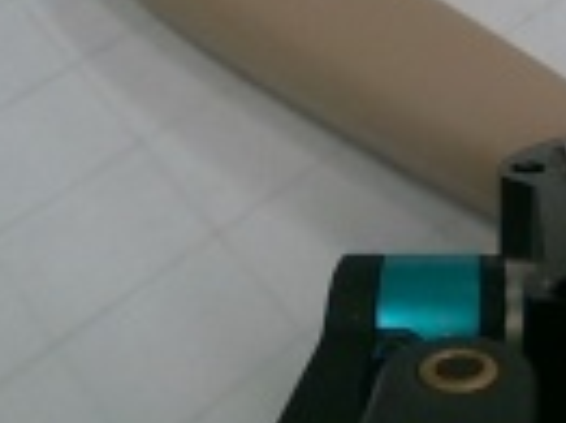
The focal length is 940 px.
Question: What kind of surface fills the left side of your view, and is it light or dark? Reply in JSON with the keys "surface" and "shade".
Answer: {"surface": "tiled surface", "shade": "light"}

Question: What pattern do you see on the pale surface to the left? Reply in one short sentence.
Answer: It has a grid of thin, straight lines.

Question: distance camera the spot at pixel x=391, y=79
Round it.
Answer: 11 centimeters.

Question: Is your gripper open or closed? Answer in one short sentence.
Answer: I can't tell, because only part of the black mechanism is in view and the fingertips can't be made out.

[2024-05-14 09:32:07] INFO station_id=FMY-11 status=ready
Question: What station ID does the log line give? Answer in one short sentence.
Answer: The station ID is FMY-11.

